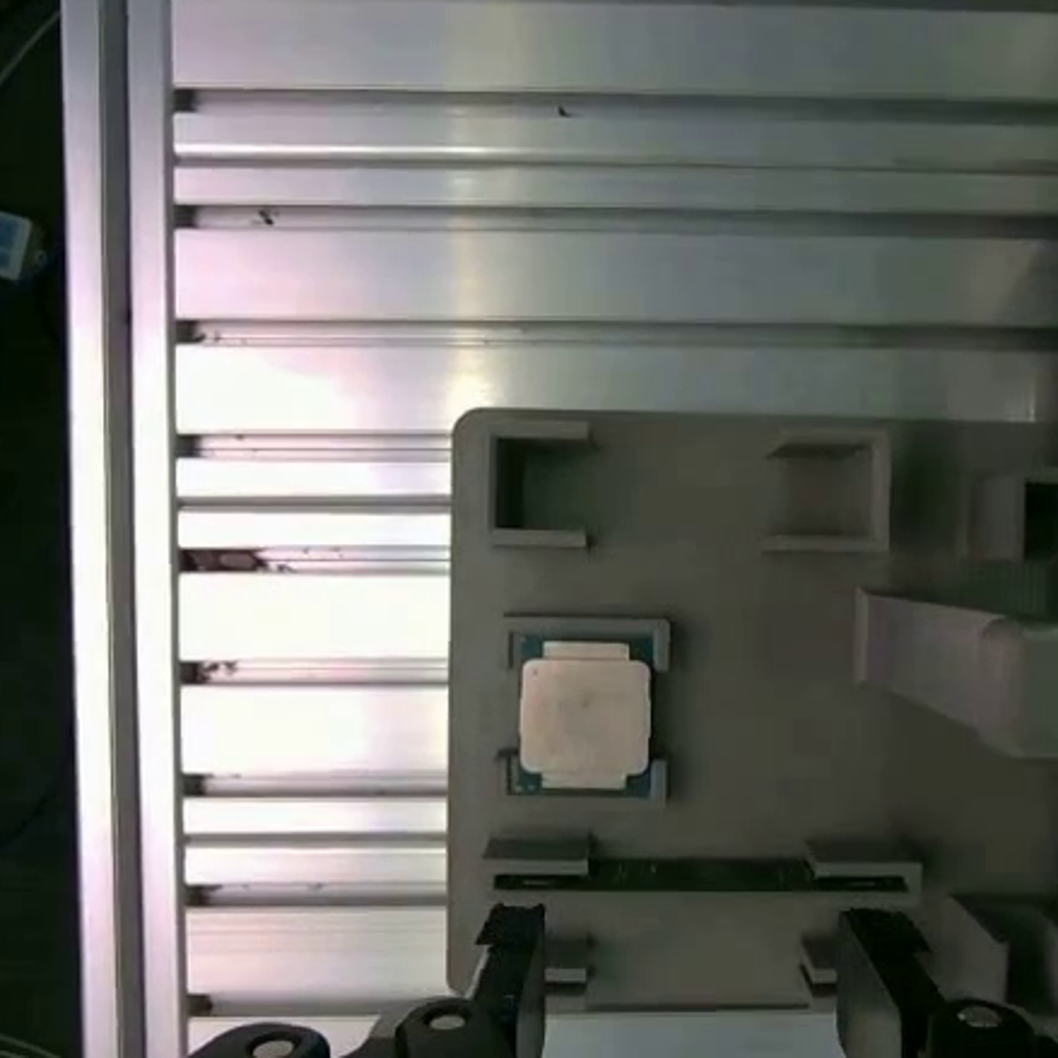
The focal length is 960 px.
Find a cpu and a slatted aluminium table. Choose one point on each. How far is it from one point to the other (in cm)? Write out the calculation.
Cpu: pixel (586, 716), depth: about 31.6 cm
Slatted aluminium table: pixel (591, 251), depth: about 33.0 cm
Difference across the image: about 15.9 cm
Depth difference = 33.0 - 31.6 = 1.4 cm
Total distance = sqrt(difference across the image^2 + depth difference^2) = sqrt(15.9^2 + 1.4^2) = 16.0 cm
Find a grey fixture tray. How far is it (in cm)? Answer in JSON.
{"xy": [762, 639], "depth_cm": 33.1}
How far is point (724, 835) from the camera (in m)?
0.334
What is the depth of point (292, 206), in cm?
32.8
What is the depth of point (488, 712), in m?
0.328
